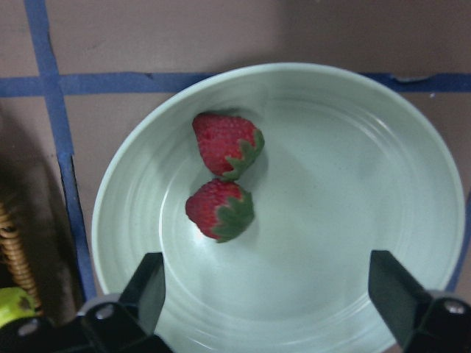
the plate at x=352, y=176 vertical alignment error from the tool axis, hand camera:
up by 0.031 m
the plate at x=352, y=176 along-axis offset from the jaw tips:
0.038 m
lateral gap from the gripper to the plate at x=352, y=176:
right by 0.049 m
